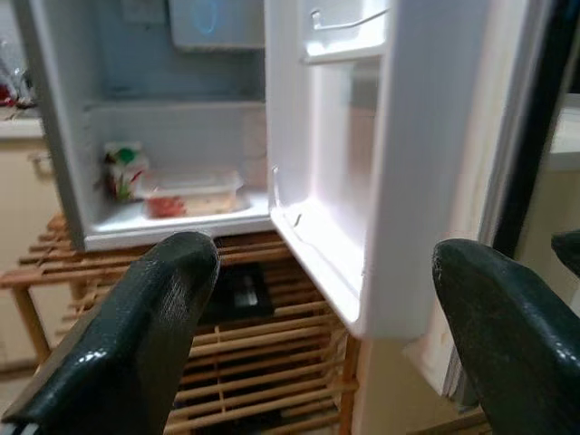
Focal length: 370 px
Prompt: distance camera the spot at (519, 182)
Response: About 24.5 centimeters

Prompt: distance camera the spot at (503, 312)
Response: About 7.1 centimeters

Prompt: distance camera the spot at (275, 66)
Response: About 51.4 centimeters

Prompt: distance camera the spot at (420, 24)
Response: About 22.1 centimeters

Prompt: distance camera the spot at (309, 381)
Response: About 87.2 centimeters

